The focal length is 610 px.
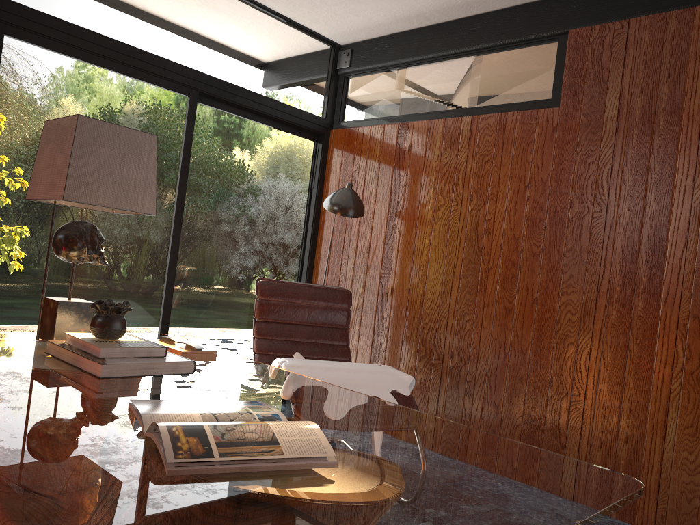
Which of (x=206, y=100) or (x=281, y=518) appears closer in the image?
(x=281, y=518)

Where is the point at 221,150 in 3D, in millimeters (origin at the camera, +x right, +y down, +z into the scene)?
(-791, -694, 3742)

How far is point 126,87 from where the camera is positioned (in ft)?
10.6

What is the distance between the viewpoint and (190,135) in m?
3.52

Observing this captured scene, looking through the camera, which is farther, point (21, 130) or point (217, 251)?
point (217, 251)

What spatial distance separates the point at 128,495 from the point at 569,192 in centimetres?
274

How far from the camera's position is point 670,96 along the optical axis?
9.19 ft

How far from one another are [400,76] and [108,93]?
5.96 feet

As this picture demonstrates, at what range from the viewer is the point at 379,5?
11.9 feet

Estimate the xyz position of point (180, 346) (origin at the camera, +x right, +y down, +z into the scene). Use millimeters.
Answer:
(-561, 279, 2002)

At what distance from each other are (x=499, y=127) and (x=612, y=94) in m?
0.62

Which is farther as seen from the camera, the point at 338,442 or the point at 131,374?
the point at 131,374

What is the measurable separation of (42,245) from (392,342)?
2.02 m

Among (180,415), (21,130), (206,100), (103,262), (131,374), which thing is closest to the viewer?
(180,415)

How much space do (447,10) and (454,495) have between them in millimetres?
3196

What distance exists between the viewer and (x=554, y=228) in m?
3.12

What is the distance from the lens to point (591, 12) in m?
3.09

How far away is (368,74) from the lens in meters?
4.17

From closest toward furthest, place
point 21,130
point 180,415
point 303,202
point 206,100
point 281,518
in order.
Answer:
1. point 281,518
2. point 180,415
3. point 21,130
4. point 206,100
5. point 303,202

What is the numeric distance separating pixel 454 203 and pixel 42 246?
7.28ft

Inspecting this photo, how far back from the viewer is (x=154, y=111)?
335cm

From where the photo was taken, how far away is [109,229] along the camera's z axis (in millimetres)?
3219

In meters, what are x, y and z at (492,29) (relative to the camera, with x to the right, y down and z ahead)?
(0.82, -1.34, 3.48)
